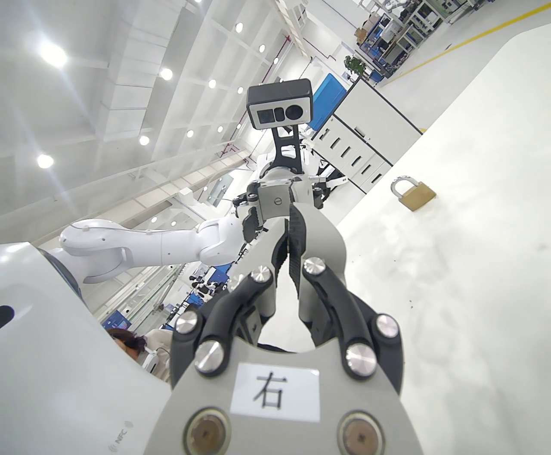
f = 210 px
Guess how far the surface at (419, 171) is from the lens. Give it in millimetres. 390
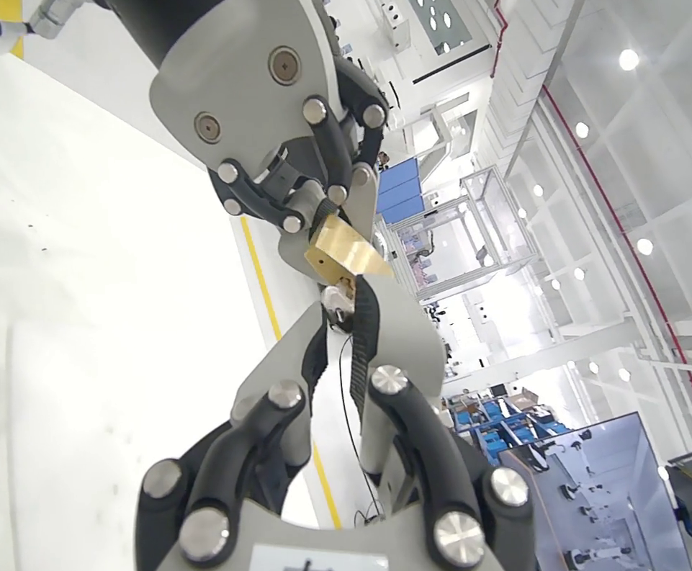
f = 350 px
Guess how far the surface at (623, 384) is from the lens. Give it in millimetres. 5450
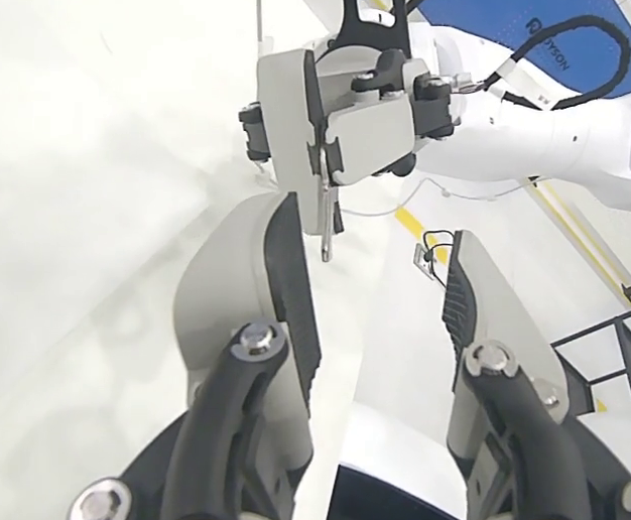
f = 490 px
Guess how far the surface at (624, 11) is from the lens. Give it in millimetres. 2516
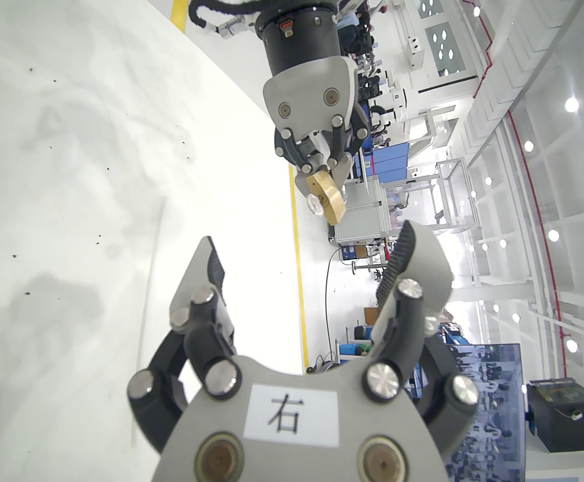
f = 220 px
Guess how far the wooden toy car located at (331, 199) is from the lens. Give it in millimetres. 175
